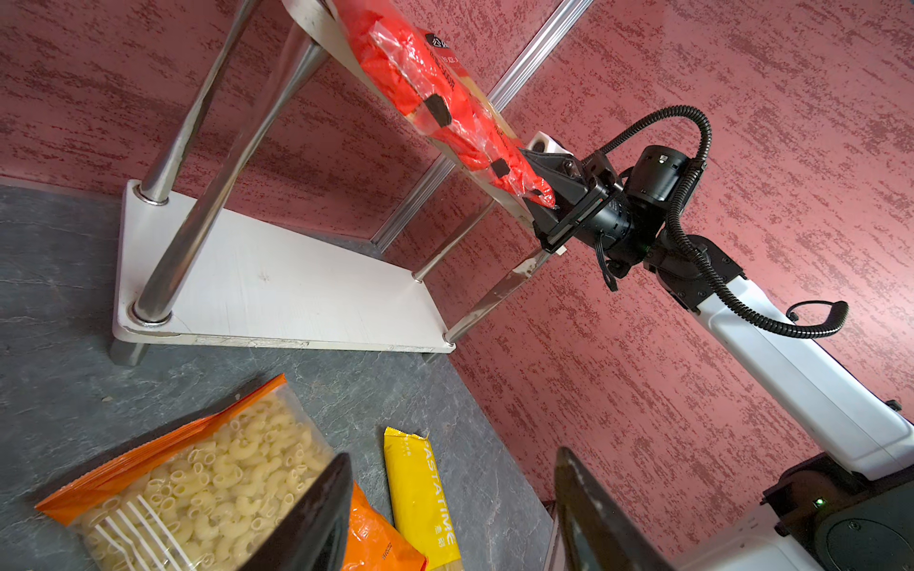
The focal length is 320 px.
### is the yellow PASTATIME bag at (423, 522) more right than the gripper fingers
no

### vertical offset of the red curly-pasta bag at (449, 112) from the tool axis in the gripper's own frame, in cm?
The gripper should go 8.7 cm up.

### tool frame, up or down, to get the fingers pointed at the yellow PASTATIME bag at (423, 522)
Go down.

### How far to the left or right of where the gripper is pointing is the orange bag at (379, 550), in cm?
It's 7.3 cm left.

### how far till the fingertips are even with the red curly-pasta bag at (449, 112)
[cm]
Something like 13.5 cm.

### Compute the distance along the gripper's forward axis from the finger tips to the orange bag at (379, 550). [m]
0.117 m ahead.

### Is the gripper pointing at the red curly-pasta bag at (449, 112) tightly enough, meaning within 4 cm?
no

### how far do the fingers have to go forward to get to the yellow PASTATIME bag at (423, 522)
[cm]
Something like 17.3 cm.

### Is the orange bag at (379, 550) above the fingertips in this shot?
No.

